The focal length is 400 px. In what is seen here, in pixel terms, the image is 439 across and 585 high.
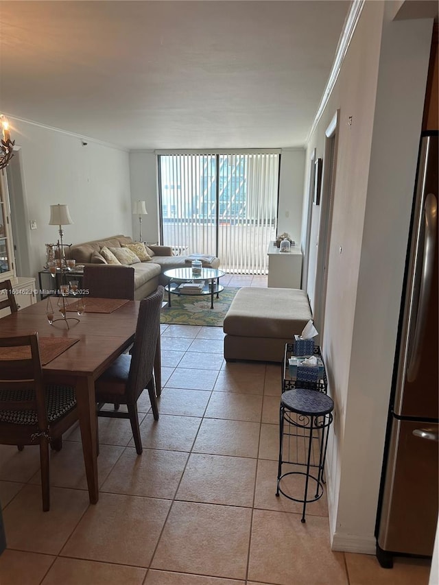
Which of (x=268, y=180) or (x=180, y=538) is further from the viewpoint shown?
(x=268, y=180)

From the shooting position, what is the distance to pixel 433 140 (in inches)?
56.0

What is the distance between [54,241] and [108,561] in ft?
15.5

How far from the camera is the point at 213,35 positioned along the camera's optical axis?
2.31 m

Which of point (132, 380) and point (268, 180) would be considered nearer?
point (132, 380)

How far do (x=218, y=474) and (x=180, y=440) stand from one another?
0.42 metres

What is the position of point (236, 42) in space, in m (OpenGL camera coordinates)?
(0.10, 1.52, -2.43)

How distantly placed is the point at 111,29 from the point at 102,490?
2.57 metres

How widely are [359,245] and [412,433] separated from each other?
775 millimetres

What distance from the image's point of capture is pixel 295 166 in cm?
777

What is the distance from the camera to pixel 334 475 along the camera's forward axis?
6.64 ft

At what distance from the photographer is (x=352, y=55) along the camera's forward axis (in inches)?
85.3

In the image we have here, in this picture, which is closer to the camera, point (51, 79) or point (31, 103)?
point (51, 79)

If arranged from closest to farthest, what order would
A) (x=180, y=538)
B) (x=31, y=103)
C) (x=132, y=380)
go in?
(x=180, y=538), (x=132, y=380), (x=31, y=103)

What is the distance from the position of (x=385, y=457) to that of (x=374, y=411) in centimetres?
23

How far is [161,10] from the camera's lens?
2008 millimetres

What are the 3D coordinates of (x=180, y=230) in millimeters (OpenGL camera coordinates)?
(-831, 1323, -8594)

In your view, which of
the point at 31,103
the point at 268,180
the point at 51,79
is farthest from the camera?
the point at 268,180

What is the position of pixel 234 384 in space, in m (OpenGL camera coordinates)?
(0.13, -0.79, -3.45)

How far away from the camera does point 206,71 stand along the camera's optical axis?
3.00m

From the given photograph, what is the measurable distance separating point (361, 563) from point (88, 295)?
2643 millimetres

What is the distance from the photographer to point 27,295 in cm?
439

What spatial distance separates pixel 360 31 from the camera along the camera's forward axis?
76.0 inches
